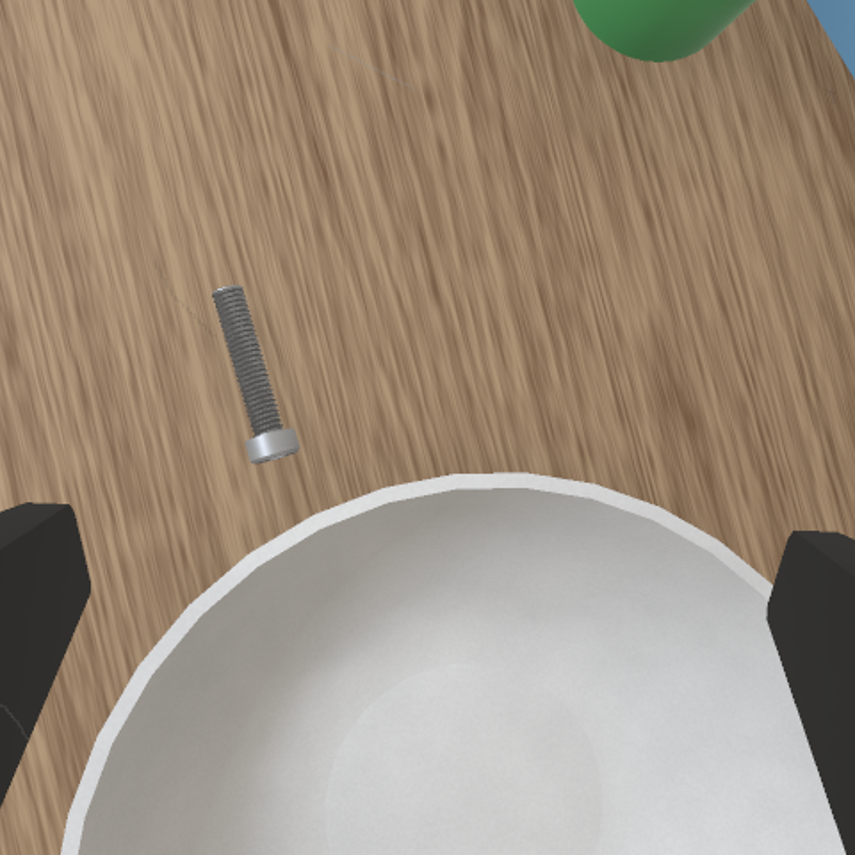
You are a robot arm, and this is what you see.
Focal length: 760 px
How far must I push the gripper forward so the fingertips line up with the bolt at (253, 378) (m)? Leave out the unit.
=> 0.073
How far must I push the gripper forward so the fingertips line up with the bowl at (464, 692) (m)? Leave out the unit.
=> 0.042
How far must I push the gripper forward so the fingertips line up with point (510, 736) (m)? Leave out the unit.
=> 0.038
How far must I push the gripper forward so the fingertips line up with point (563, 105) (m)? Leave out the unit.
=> 0.131
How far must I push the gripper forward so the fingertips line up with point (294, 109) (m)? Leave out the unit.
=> 0.120
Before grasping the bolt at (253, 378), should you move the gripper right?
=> No
